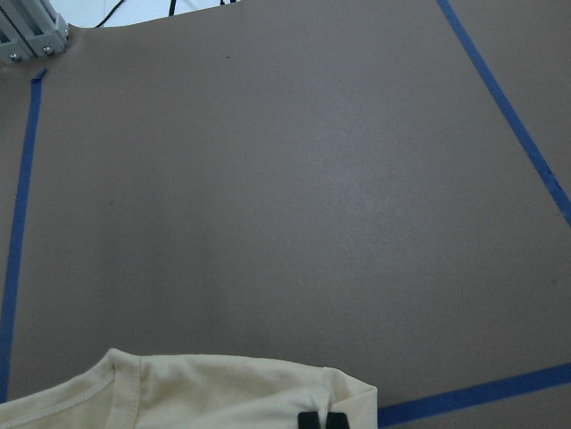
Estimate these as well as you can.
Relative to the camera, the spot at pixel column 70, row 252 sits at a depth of 306 millimetres.
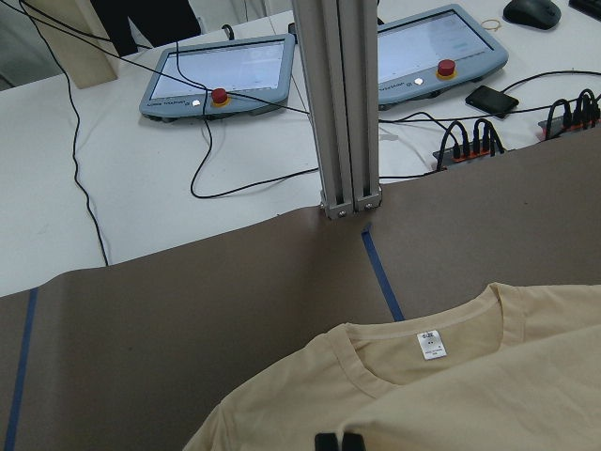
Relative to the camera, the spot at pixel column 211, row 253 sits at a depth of 516 millimetres.
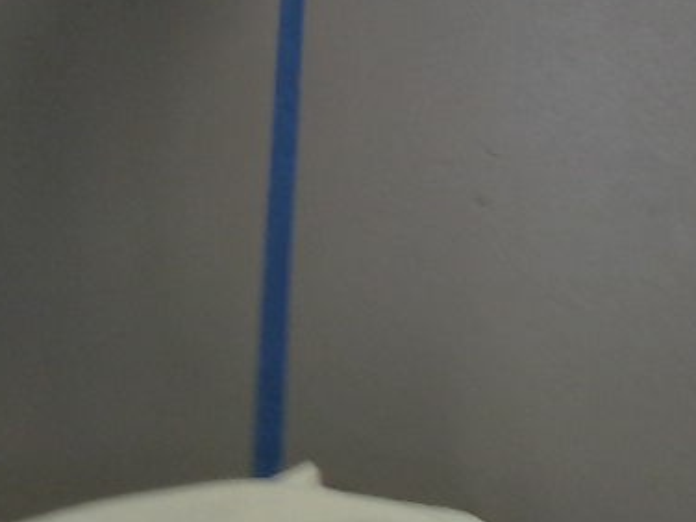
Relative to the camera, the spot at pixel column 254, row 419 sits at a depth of 287 millimetres.
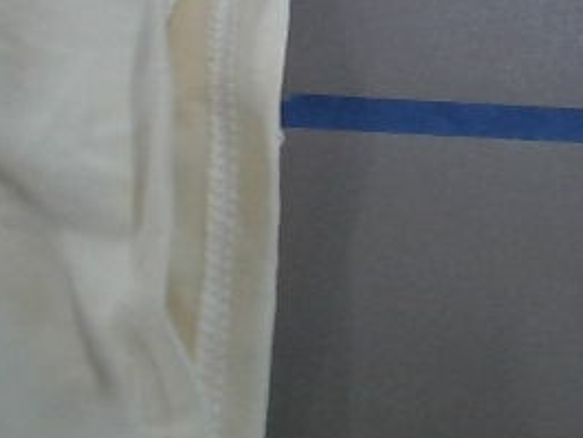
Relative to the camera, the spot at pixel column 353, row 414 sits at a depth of 258 millimetres.
